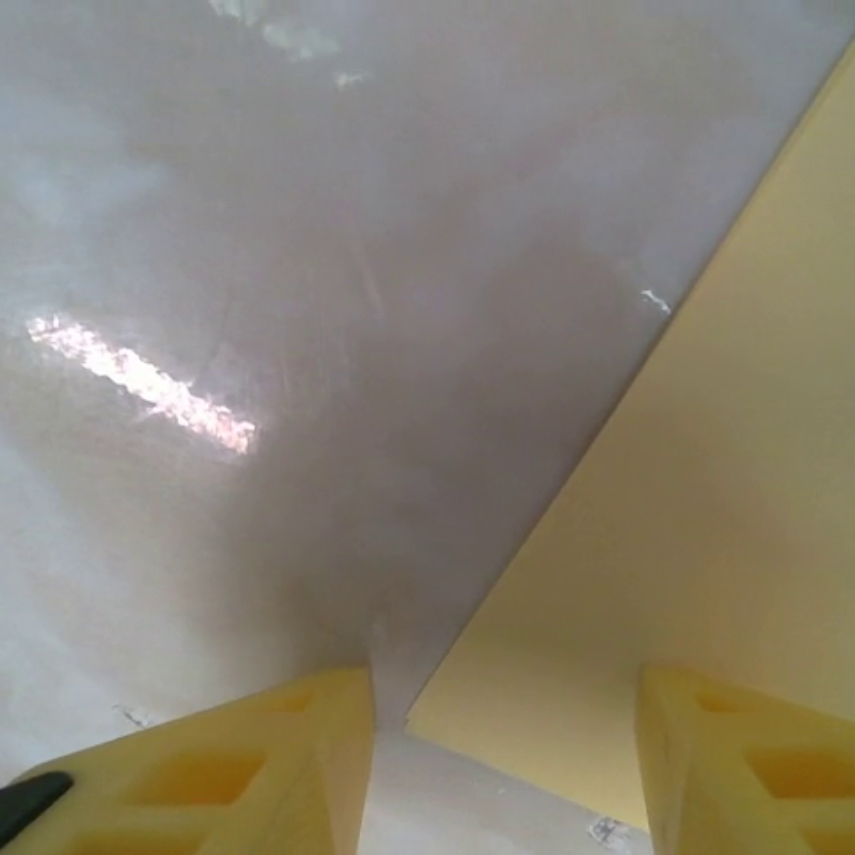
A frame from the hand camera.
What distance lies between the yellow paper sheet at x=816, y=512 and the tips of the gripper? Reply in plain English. The Euclidean distance from the gripper fingertips to the yellow paper sheet at x=816, y=512 is 1.8 in.
